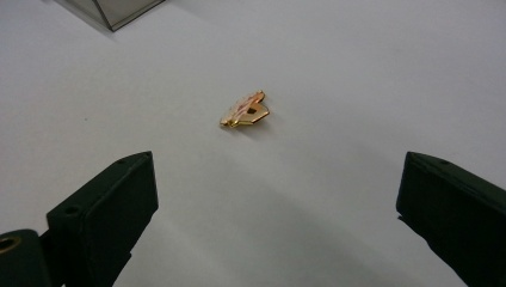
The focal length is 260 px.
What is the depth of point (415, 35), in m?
0.221
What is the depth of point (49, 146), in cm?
16.2
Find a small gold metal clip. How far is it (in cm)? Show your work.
Pixel: (248, 110)
Endpoints: (221, 124), (261, 104)
Size in pixels = sqrt((261 - 221)^2 + (124 - 104)^2) = 45 px
True size: about 2.9 cm
Depth = focal length * true size / size in pixels = 260 * 2.9 / 45 = 16.8 cm
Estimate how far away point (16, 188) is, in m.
0.147
